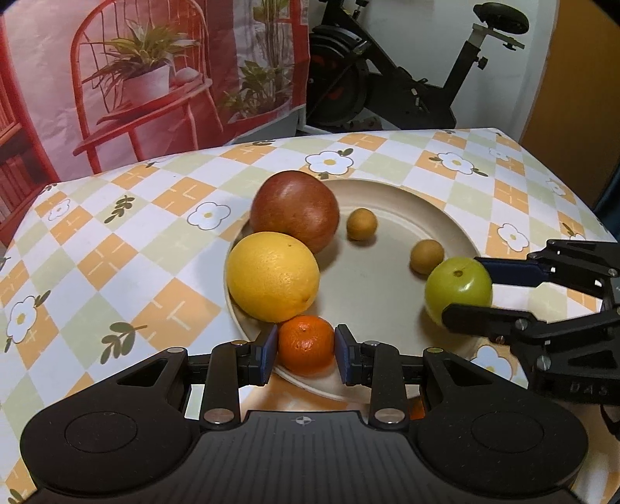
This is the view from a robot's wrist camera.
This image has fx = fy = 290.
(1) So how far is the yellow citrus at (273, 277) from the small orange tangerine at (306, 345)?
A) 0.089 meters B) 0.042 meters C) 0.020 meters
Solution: B
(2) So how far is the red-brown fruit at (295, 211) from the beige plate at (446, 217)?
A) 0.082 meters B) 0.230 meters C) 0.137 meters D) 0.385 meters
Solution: C
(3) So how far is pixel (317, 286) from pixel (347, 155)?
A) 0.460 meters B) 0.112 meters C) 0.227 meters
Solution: C
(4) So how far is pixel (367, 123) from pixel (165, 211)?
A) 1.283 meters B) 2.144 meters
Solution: A
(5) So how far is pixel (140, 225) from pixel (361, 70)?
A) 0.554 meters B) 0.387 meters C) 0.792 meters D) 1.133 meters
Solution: D
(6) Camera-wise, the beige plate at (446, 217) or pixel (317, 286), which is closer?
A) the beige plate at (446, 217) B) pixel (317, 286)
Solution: B
